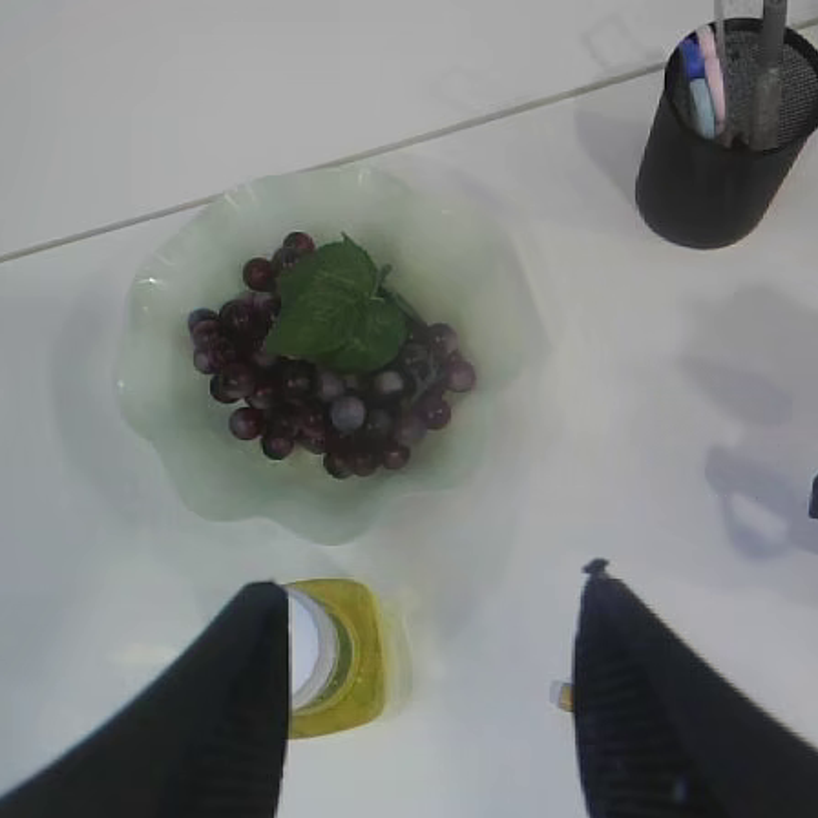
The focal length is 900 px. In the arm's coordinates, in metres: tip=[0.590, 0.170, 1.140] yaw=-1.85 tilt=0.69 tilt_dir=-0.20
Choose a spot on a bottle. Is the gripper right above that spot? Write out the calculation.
Bottle: at (329, 654)
Where the gripper would land: (467, 696)
Gap right in the image ≈ -0.043 m
Gap up in the image ≈ 0.009 m
Image right, in the arm's axes = (cos(yaw), sin(yaw)) = (cos(-1.85), sin(-1.85)) = (-0.276, -0.961)
Image up, in the arm's axes = (-sin(yaw), cos(yaw)) = (0.961, -0.276)
Move = gap right * image right + gap up * image up = -0.043 * (-0.276, -0.961) + 0.009 * (0.961, -0.276) = (0.021, 0.039) m
New position = tip + move = (0.590, 0.170) + (0.021, 0.039) = (0.611, 0.209) m
Distance to move = sqrt(0.021^2 + 0.039^2) = 0.044 m
Lined up (within 0.02 m)? 0.044 >= 0.02, so no
